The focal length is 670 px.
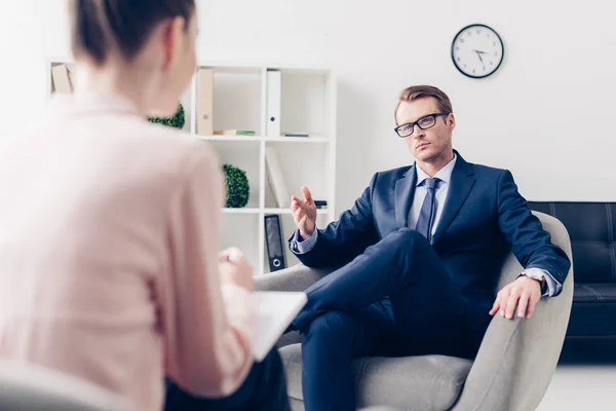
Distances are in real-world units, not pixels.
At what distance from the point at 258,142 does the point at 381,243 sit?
6.27 feet

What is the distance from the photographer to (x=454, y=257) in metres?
2.15

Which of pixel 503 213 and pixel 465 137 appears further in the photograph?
pixel 465 137

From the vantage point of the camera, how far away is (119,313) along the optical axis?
0.72m

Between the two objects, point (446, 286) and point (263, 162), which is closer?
point (446, 286)

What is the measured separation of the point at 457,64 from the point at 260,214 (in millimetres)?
1402

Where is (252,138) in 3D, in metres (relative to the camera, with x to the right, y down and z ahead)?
(-0.29, -0.35, 3.46)

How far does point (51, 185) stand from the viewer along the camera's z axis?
2.40 ft

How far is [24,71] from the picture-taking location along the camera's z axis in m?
3.65

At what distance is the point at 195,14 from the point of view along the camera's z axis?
898 millimetres

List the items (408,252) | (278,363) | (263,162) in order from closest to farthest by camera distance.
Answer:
(278,363), (408,252), (263,162)

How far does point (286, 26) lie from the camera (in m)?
3.71

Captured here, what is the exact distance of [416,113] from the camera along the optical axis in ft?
7.92

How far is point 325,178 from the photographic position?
372 centimetres

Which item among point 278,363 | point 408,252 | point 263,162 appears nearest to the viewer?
point 278,363

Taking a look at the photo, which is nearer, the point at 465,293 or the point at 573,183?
the point at 465,293

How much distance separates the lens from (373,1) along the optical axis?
375cm

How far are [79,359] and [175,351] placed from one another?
0.43ft

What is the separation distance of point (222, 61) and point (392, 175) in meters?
1.41

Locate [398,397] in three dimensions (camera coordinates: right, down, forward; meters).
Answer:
(0.24, 0.50, 1.76)

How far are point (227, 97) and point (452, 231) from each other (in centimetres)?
193

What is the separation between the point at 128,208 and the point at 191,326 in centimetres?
16

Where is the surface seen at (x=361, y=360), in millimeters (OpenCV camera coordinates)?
(149, 428, 1854)
